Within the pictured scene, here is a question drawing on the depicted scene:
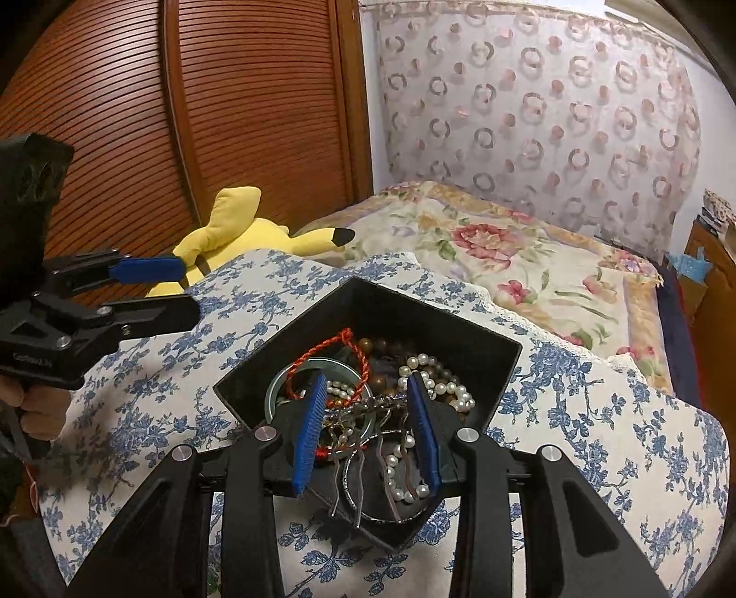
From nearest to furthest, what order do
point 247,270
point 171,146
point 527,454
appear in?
point 527,454, point 247,270, point 171,146

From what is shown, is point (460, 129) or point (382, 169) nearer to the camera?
point (460, 129)

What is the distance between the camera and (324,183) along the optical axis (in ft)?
3.588

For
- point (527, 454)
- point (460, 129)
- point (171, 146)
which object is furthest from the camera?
point (460, 129)

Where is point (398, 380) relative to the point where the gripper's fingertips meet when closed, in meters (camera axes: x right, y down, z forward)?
(0.021, 0.012, 0.062)

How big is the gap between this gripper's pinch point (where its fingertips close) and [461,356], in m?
0.075

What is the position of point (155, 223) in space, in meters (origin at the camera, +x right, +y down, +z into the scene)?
(-0.612, -0.253, 0.625)

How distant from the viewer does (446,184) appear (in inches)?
73.44

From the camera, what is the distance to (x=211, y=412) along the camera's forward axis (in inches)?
7.43

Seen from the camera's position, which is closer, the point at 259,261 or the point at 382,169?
the point at 259,261

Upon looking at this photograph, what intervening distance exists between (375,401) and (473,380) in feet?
0.216

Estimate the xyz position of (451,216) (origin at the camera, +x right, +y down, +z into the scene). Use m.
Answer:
(0.351, -0.387, 1.086)

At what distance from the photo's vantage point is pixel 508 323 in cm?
58.3

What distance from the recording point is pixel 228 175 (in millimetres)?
741

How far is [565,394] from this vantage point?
6.72 inches

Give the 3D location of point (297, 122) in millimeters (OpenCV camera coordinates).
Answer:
(-254, -696, 859)

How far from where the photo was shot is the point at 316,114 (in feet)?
2.977

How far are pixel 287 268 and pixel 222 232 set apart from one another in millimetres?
322

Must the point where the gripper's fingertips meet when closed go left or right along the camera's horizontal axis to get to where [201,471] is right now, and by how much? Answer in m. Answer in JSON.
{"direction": "left", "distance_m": 0.049}

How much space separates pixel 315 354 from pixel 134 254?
77.1 cm

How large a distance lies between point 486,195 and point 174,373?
6.613 feet

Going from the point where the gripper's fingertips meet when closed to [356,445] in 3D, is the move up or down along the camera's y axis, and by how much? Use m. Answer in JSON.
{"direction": "down", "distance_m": 0.042}

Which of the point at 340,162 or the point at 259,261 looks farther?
the point at 340,162

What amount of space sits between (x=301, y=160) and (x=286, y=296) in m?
0.882

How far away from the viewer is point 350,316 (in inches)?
8.47

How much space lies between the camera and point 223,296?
306 millimetres

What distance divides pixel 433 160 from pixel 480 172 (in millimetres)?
356
